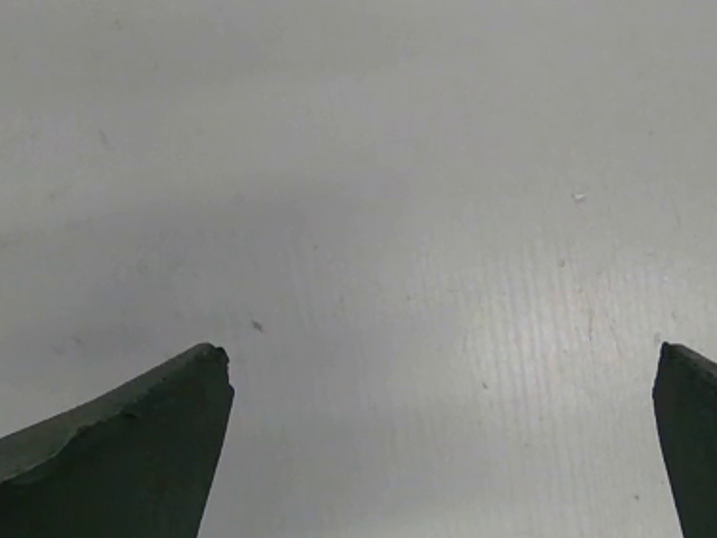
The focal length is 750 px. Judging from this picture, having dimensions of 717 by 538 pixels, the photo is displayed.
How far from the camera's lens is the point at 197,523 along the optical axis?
13.4 centimetres

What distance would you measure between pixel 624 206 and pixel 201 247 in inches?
6.55

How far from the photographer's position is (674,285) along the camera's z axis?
29.0 cm

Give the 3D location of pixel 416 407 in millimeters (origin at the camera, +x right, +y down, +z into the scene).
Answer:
(23, 53, 286)

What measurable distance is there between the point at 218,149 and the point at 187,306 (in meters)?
0.060

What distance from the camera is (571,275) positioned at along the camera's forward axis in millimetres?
290

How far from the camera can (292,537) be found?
0.283 meters

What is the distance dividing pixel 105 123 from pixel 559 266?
18.2 centimetres

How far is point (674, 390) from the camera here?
131 millimetres

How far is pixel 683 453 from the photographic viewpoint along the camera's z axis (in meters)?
0.125

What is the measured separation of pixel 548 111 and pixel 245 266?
0.439 feet

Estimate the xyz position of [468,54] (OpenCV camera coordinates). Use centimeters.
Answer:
(4.4, -8.6, 29.5)

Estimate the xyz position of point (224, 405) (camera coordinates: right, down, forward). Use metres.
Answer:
(-0.026, 0.026, 0.149)

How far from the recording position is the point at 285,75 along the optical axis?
294mm

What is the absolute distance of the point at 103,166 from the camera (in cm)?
29.1

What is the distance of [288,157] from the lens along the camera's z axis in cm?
29.2

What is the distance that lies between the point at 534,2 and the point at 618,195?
3.36 inches

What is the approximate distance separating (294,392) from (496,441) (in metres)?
0.080
